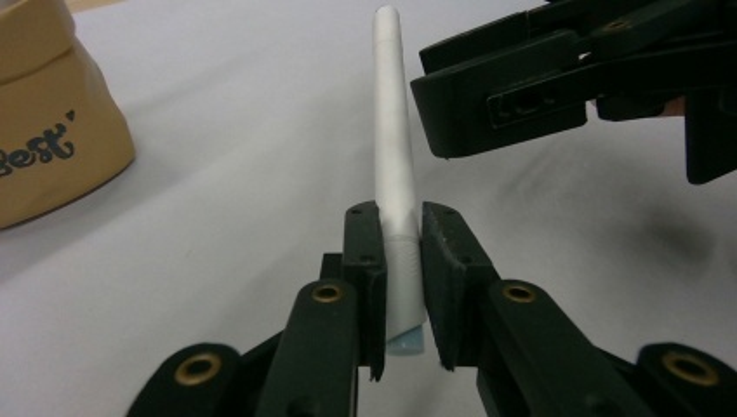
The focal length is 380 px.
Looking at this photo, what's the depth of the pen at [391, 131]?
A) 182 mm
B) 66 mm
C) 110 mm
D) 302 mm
C) 110 mm
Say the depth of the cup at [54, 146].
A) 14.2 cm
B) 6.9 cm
A) 14.2 cm
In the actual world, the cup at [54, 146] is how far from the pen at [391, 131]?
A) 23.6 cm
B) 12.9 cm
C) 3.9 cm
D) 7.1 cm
B) 12.9 cm
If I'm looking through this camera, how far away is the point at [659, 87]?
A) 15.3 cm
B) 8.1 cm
B) 8.1 cm
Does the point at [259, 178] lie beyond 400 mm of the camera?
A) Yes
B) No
B) No
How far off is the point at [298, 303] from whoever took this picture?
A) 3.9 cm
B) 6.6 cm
B) 6.6 cm
